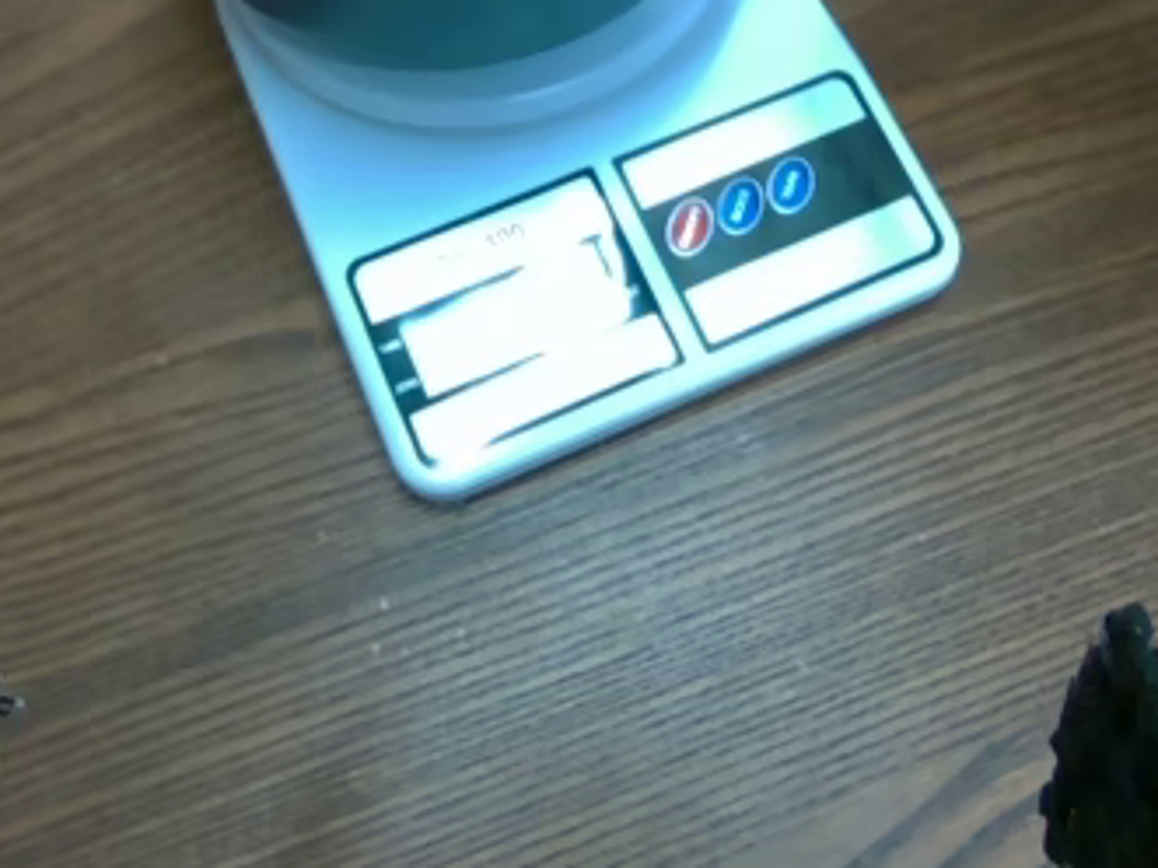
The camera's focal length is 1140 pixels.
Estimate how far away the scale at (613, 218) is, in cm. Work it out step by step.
Actual size ≈ 15.1 cm
Edges: (313, 256), (842, 33)
Size in the image = √((842 - 313)² + (256 - 33)²) = 574 px
Depth = focal length × actual size / size in the image = 1140 × 15.1 / 574 = 30.0 cm
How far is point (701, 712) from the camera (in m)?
0.26
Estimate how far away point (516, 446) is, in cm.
26.9
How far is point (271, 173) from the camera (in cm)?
32.1
